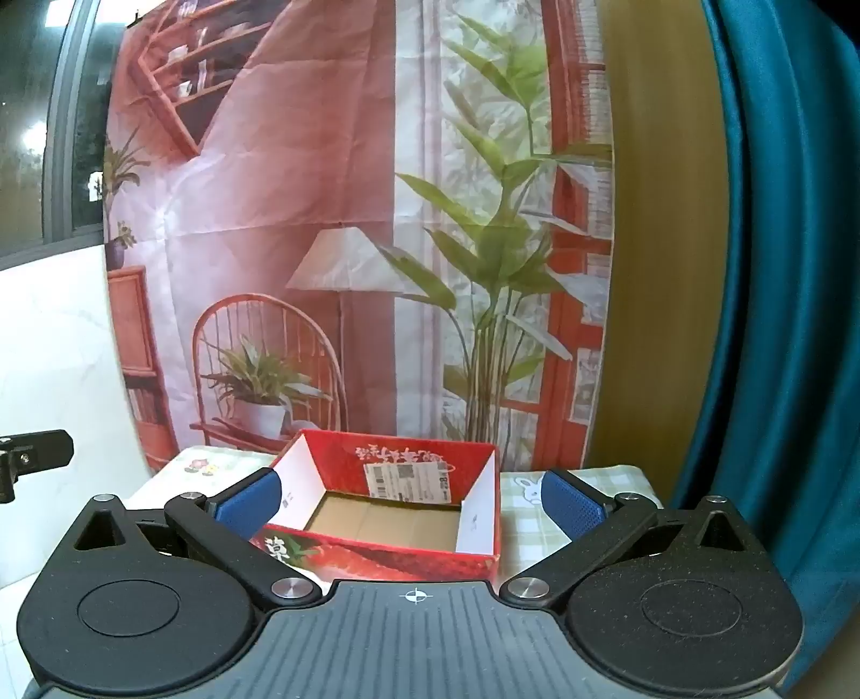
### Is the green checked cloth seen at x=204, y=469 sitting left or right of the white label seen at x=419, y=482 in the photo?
left

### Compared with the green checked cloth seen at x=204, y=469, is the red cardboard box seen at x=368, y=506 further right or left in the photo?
right

